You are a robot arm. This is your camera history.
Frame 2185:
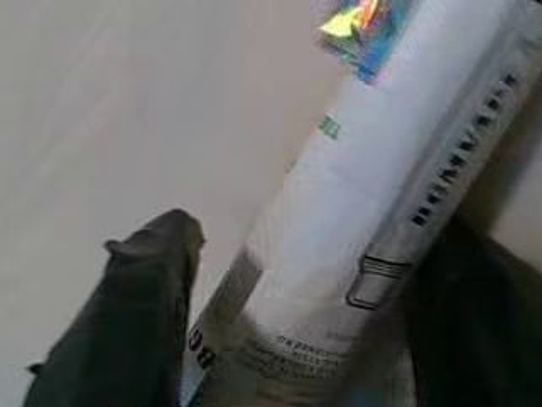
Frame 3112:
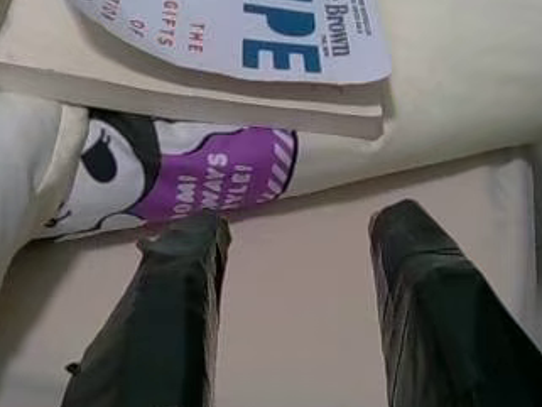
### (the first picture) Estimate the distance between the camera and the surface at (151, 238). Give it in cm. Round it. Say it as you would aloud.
ten centimetres

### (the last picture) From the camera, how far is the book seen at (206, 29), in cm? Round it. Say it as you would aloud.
thirty-six centimetres

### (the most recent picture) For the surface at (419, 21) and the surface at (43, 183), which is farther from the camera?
the surface at (419, 21)

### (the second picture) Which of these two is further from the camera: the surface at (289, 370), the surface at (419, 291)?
the surface at (289, 370)

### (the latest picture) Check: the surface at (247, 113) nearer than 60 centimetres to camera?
yes

